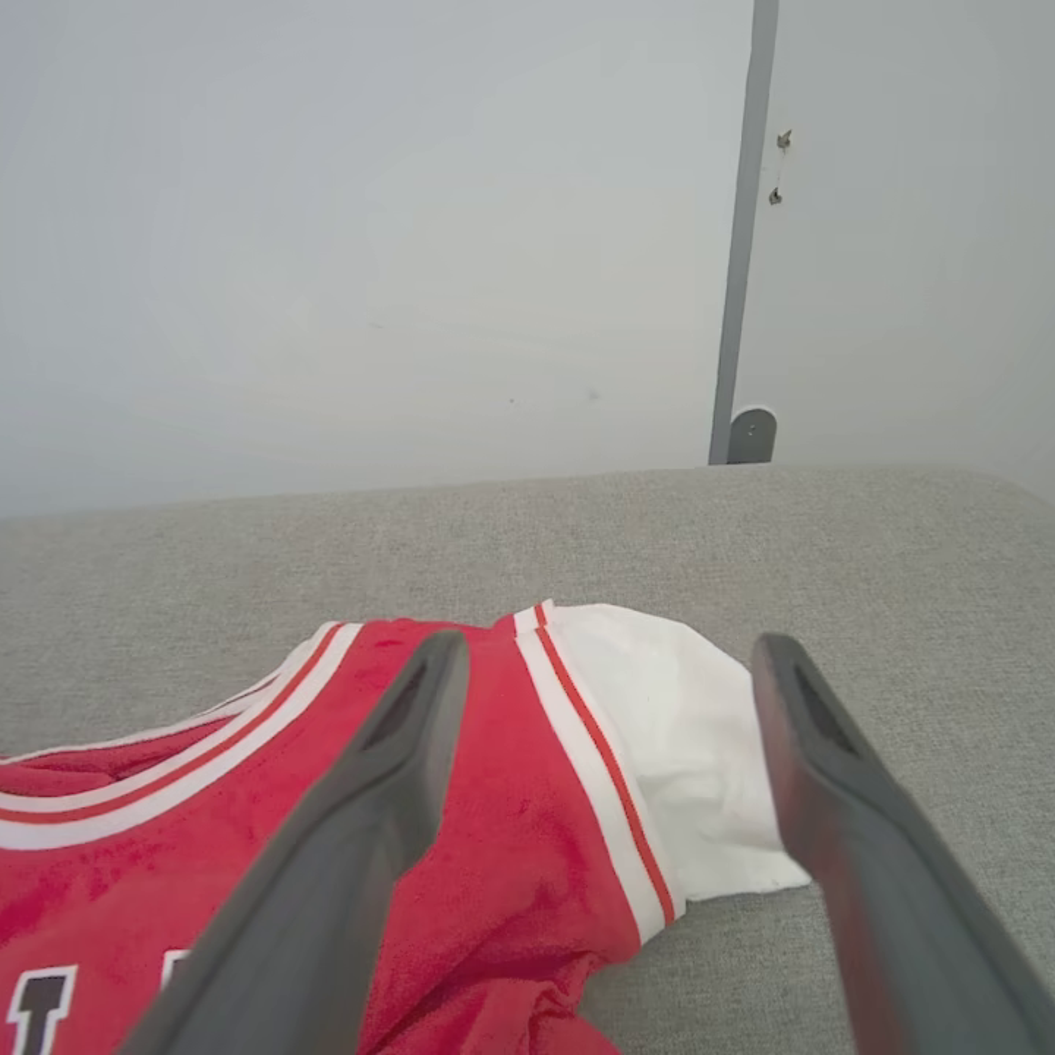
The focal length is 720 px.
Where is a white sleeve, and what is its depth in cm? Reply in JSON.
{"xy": [663, 686], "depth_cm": 23.6}
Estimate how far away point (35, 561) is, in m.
0.349
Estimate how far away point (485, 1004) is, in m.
0.165
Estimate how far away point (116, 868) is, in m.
0.204
